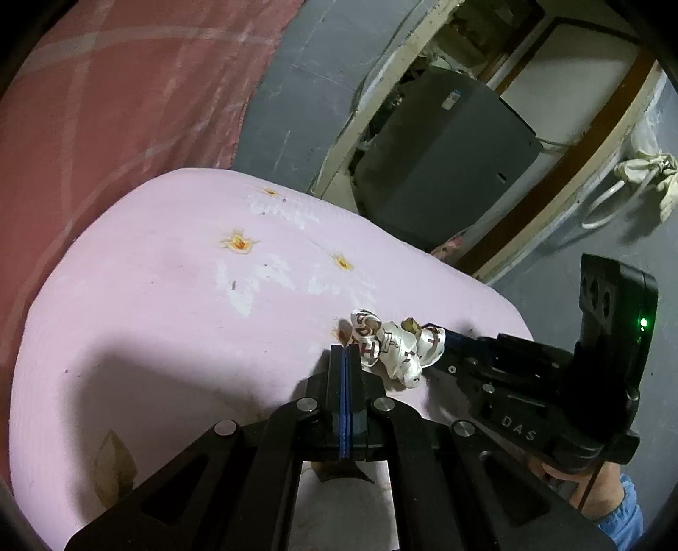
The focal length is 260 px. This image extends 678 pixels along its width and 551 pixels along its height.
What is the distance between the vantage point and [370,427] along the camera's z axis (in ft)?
0.245

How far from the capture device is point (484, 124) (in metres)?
0.739

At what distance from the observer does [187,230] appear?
115 mm

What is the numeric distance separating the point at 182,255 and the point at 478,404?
0.164m

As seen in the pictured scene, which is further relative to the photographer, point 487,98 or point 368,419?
point 487,98

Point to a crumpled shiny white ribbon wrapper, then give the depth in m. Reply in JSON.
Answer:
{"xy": [394, 346], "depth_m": 0.125}

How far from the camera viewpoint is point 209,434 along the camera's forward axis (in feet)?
0.205

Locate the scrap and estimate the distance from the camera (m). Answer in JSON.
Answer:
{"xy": [411, 325], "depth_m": 0.137}

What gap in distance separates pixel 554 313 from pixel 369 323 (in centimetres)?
92.7

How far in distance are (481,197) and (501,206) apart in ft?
0.396

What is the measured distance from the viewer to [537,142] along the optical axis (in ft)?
2.544

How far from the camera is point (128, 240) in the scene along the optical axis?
0.096m

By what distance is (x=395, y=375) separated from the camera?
12.6 centimetres

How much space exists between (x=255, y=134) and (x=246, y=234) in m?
0.464

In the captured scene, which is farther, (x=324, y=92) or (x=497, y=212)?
(x=497, y=212)

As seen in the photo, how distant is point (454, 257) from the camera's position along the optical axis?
1150mm

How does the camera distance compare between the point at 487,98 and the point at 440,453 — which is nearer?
the point at 440,453

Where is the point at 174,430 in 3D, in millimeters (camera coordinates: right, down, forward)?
(-57, 50, 66)

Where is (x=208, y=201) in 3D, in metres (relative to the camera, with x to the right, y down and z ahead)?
(-0.078, -0.050, 0.133)
